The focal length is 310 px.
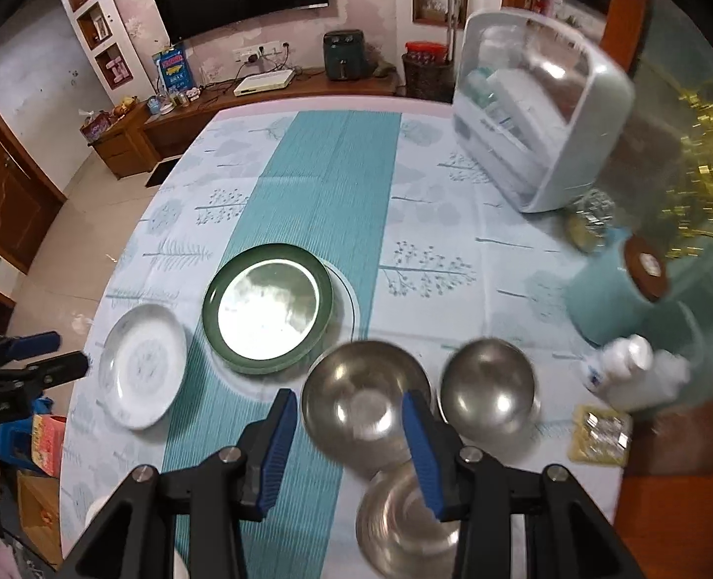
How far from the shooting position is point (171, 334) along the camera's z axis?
0.34 metres

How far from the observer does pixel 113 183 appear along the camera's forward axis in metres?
1.75

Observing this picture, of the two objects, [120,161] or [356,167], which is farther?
[120,161]

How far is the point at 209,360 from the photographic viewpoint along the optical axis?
0.32 m

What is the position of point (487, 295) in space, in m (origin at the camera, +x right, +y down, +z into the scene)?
(0.157, 0.005, 0.343)

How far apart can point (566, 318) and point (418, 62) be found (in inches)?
51.68

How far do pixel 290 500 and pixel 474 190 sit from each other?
47.4 cm

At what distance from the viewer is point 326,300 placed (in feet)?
1.14

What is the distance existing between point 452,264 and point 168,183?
540 millimetres

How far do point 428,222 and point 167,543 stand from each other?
411 millimetres

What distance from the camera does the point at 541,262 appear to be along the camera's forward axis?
0.36m

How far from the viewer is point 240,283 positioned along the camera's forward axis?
1.212 feet

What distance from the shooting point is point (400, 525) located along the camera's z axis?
21.7 cm

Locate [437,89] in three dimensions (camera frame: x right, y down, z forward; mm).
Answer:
(389, -973, 1194)

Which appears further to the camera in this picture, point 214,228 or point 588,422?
point 214,228

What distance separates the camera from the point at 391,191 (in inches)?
16.86

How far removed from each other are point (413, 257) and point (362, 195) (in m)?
0.13

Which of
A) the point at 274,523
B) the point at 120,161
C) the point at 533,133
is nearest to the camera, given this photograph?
the point at 274,523

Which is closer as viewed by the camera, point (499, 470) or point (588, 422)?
point (499, 470)

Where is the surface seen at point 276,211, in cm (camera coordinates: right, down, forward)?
(-11.6, -11.5, 42.5)

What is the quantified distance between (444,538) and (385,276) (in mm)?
302

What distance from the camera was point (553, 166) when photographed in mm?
300

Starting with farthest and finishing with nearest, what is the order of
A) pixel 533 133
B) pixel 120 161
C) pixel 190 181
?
pixel 120 161 → pixel 190 181 → pixel 533 133
